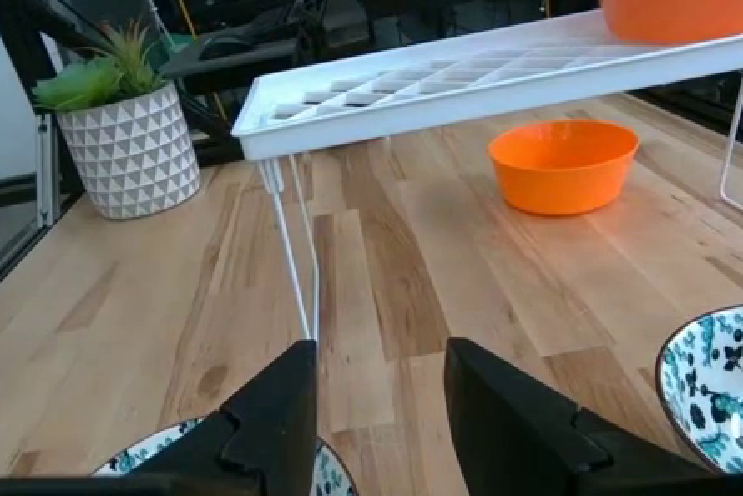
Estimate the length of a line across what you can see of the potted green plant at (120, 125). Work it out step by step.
Physical span ≈ 17.6 cm
Edges: (89, 62), (163, 210)
Span in pixels = √((163 - 89)² + (210 - 62)²) = 165 px
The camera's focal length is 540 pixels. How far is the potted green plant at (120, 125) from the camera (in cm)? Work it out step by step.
Distance = focal length · physical span / span in pixels = 540 · 17.6 / 165 = 57.6 cm
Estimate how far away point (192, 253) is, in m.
0.51
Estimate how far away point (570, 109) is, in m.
0.67
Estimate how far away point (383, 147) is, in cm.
67.6
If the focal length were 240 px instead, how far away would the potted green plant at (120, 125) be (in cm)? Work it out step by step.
Distance = focal length · physical span / span in pixels = 240 · 17.6 / 165 = 25.6 cm
